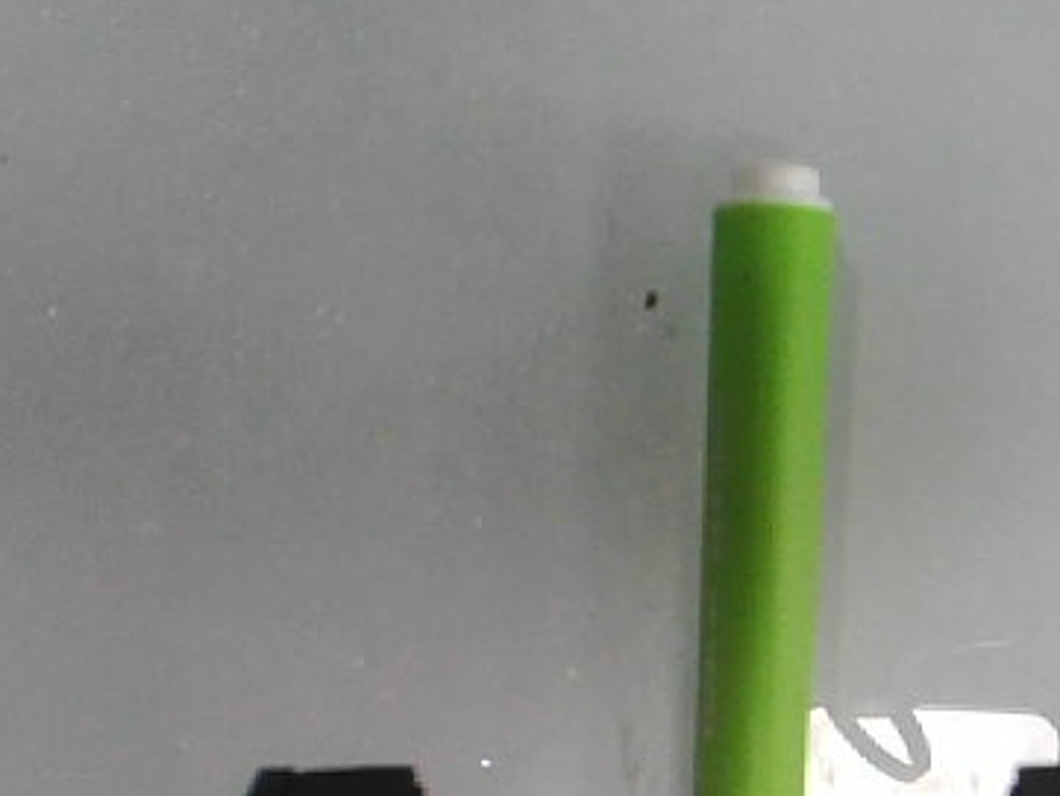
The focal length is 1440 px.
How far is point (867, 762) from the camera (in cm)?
20.9
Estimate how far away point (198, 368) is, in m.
0.202
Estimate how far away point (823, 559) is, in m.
0.206
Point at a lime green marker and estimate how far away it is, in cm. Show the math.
Position in the image: (773, 230)
Edge pixels: (700, 667), (809, 671)
Span in the image = sqrt((809 - 700)^2 + (671 - 667)^2) = 109 px
Real span ≈ 1.5 cm
Distance = focal length * real span / span in the image = 1440 * 1.5 / 109 = 19.8 cm
